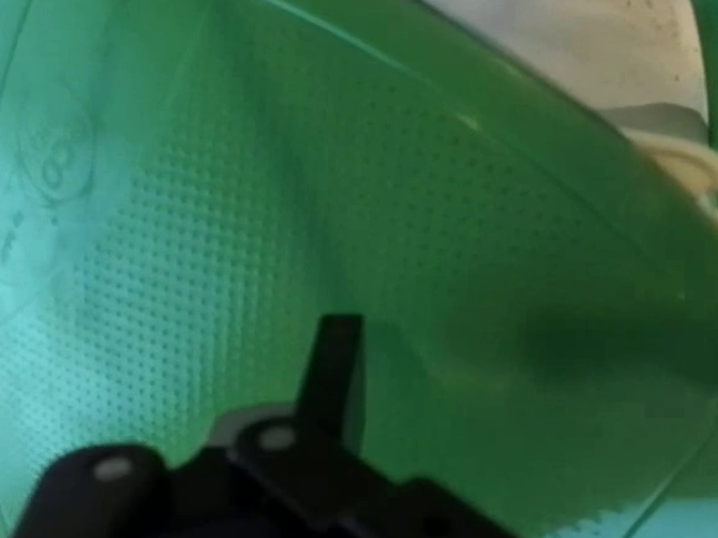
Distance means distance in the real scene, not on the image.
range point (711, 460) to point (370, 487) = 2.8 inches
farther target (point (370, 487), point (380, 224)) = point (380, 224)
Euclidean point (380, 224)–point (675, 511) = 2.7 inches
